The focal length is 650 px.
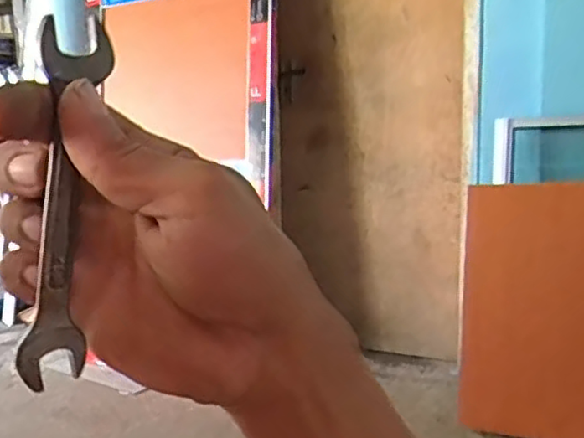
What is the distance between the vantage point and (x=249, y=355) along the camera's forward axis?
0.773ft

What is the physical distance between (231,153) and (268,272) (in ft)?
6.656

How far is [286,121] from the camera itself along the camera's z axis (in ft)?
7.725

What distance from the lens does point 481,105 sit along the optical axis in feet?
6.939

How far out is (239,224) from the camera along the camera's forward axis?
218 mm

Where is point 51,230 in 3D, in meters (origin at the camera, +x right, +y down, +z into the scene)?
(-0.086, 0.004, 0.230)

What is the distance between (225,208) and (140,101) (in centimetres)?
226.2

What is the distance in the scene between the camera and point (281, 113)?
236.3cm

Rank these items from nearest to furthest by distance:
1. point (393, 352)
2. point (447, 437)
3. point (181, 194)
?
point (181, 194) → point (447, 437) → point (393, 352)

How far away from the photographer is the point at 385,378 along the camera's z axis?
2.245 metres

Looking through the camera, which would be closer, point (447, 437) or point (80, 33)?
point (447, 437)

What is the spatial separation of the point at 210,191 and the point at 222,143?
6.711 feet

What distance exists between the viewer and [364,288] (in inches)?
95.71

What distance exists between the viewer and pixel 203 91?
7.336ft

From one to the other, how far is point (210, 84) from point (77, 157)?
2.048 meters

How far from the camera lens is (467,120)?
202.5cm

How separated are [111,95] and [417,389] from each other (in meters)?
1.491

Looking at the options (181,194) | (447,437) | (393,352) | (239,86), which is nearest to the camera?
(181,194)

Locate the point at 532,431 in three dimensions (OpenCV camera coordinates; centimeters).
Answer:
(88.9, 78.7, 239.5)

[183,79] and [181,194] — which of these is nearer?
[181,194]

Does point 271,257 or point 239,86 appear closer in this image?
point 271,257

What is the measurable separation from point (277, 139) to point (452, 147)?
616 millimetres

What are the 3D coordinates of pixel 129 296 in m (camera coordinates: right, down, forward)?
(-0.062, 0.029, 0.245)
